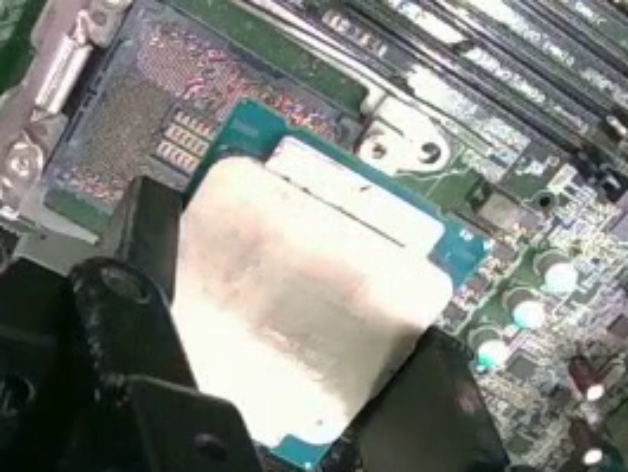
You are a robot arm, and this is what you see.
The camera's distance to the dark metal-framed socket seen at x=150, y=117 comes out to 22.0 cm.
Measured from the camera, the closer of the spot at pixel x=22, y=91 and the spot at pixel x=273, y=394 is the spot at pixel x=273, y=394.
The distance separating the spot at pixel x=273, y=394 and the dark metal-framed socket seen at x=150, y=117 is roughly 9.0 cm.
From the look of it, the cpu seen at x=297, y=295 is 15.0 cm from the camera.
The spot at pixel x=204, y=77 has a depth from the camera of 21.7 cm.
